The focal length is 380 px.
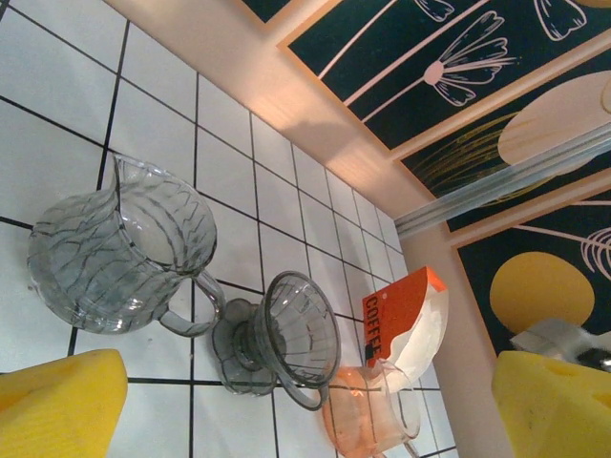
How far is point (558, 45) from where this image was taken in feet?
1.846

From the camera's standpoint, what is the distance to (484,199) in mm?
865

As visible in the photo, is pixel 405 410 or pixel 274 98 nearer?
pixel 405 410

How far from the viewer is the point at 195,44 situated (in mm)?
482

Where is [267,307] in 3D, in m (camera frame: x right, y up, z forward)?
(-0.029, -0.062, 0.307)

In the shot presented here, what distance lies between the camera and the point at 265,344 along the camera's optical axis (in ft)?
1.010

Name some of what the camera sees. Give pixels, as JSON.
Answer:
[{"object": "glass pitcher", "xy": [119, 253]}]

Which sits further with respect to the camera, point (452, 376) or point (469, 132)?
point (452, 376)

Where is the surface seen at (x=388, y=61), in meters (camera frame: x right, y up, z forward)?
(0.123, 0.247, 0.546)

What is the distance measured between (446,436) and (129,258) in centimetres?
68.6

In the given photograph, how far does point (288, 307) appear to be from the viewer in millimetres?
376

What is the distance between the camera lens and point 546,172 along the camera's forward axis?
0.806 metres

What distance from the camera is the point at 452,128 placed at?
2.275 ft

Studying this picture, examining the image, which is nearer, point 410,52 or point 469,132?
point 410,52

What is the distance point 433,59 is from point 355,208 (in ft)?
1.019

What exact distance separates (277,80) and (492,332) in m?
0.653

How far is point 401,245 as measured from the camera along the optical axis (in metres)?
0.970

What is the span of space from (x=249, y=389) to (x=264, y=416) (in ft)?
0.119
